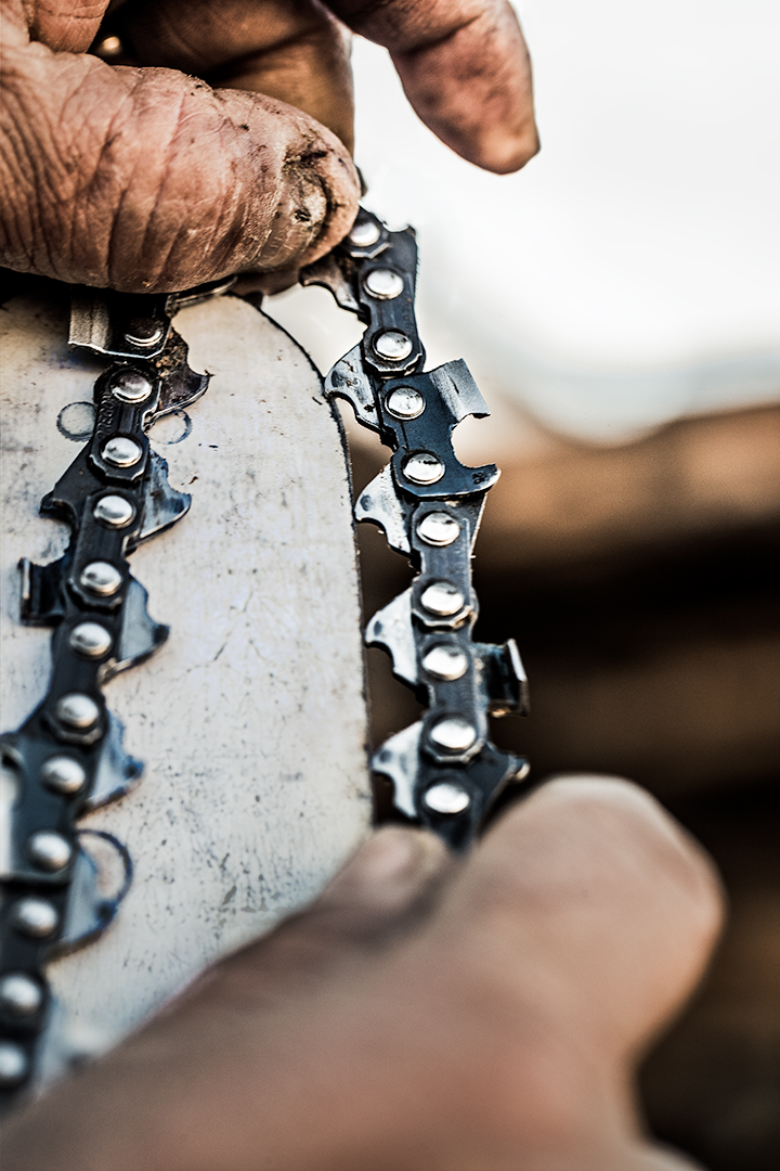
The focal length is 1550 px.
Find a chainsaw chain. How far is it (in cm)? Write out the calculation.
Position in the image: (428, 538)
Endpoints: (363, 209), (470, 837)
Size in the image = √((470 - 363)² + (837 - 209)²) = 637 px
Actual size ≈ 9.1 cm
Distance = focal length × actual size / size in the image = 1550 × 9.1 / 637 = 22.1 cm
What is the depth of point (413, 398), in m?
0.237
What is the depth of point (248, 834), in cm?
19.9
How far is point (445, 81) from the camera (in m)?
0.262
